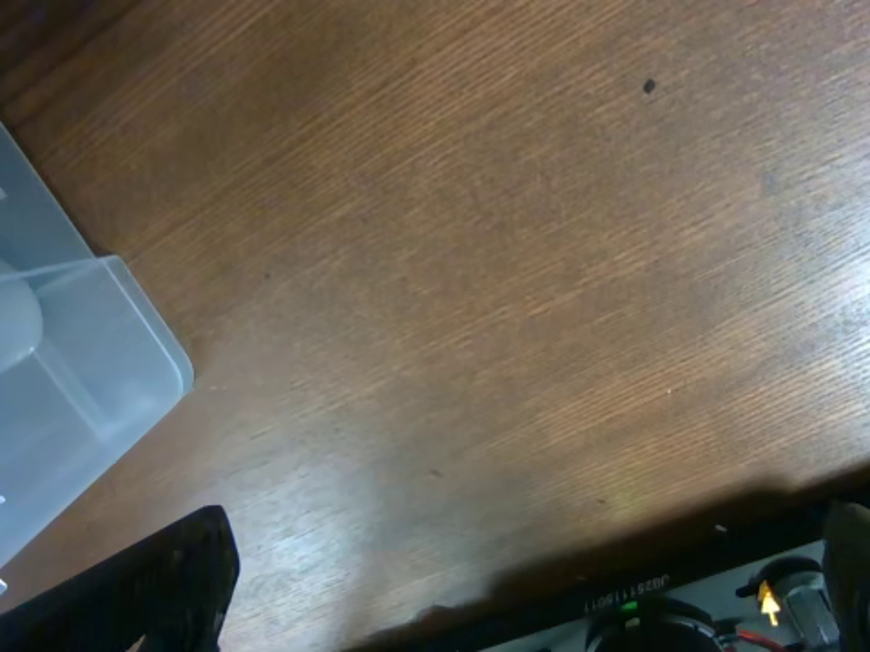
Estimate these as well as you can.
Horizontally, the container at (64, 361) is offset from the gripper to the left.
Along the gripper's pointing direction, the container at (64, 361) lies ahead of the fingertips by 0.186 metres.
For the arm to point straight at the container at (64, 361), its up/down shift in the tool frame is 0.068 metres down.
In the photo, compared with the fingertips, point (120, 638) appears lower.
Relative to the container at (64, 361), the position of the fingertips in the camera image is lower.
